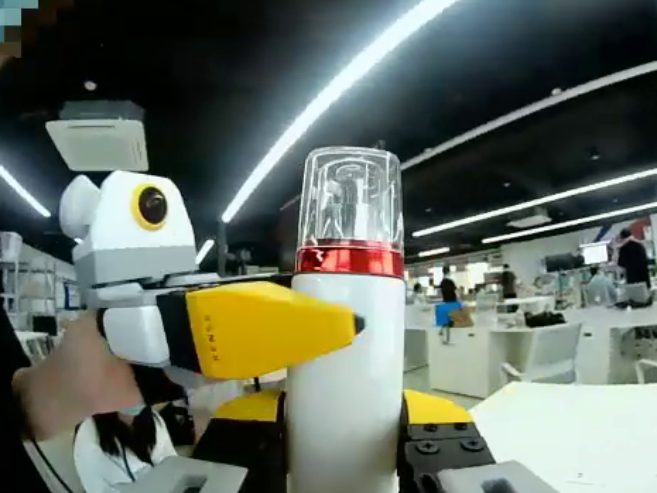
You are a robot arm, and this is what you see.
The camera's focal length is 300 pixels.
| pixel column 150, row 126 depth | 7.9 feet |
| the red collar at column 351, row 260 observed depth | 0.3 feet |
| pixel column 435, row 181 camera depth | 13.5 feet |
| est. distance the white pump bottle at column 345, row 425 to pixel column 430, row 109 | 10.0 feet |
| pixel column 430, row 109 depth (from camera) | 8.5 feet |
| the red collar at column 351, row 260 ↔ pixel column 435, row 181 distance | 14.5 feet |
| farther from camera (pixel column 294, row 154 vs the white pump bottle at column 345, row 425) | Pixel column 294, row 154 |
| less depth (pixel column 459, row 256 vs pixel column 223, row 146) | Pixel column 223, row 146 |
